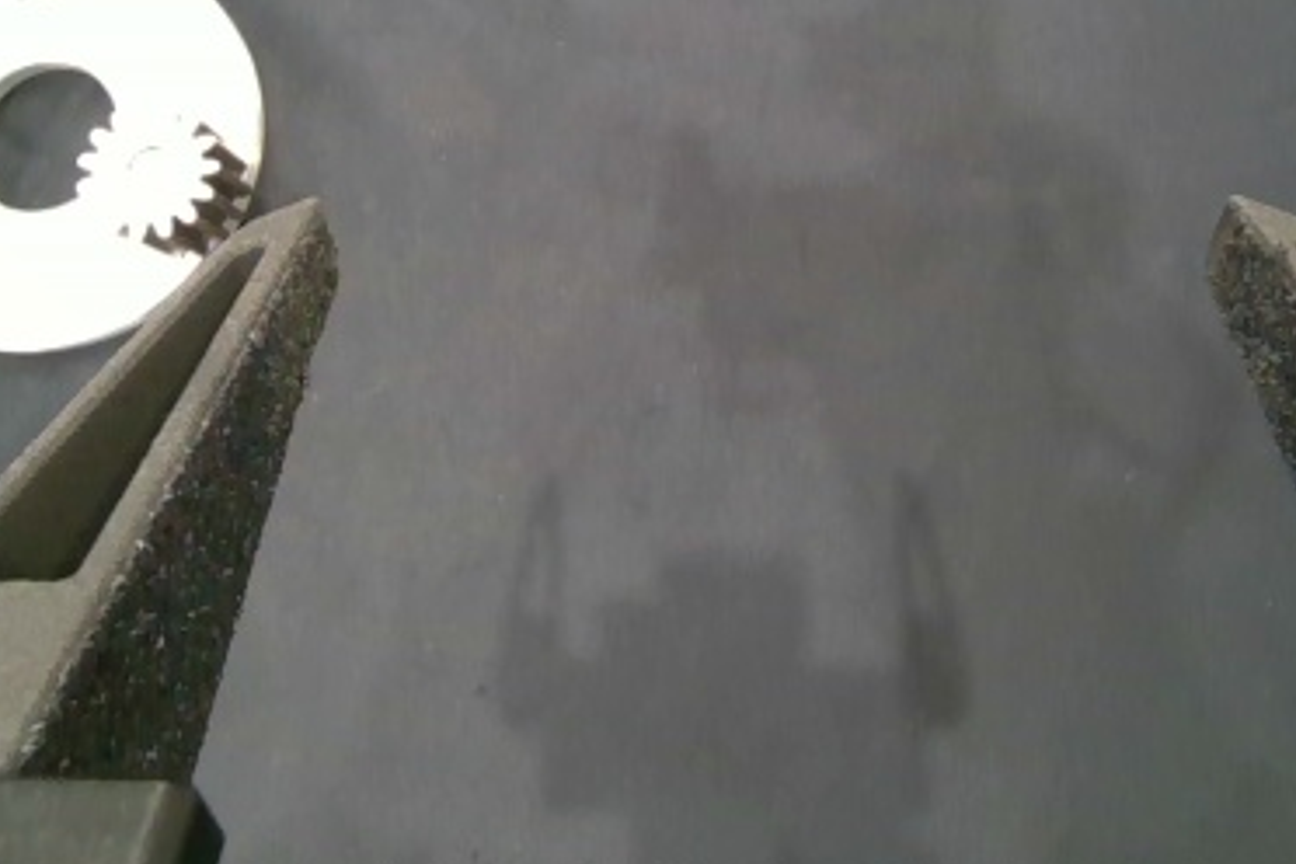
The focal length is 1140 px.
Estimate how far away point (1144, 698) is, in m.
0.323
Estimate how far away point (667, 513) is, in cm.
33.8
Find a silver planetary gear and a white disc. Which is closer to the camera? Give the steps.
Silver planetary gear: at (158, 168), depth ≈ 32.9 cm
White disc: at (81, 5), depth ≈ 37.0 cm
Depths: 32.9 < 37.0
Closer to the camera: silver planetary gear
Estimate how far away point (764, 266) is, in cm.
35.3
